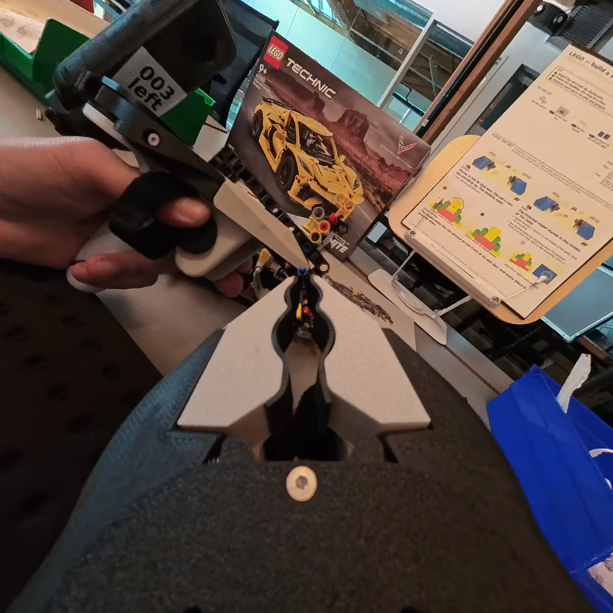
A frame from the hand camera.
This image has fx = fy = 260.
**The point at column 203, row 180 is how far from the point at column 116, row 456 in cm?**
approximately 12.4cm

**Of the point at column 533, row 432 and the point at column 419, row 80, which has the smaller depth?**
the point at column 533, row 432

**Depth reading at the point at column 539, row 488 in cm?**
approximately 27.0cm

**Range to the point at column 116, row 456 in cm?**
approximately 5.8cm

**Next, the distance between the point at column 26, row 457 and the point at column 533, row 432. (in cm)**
approximately 47.4cm

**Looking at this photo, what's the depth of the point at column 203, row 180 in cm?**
approximately 13.3cm

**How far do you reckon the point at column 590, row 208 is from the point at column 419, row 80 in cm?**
approximately 441.4cm

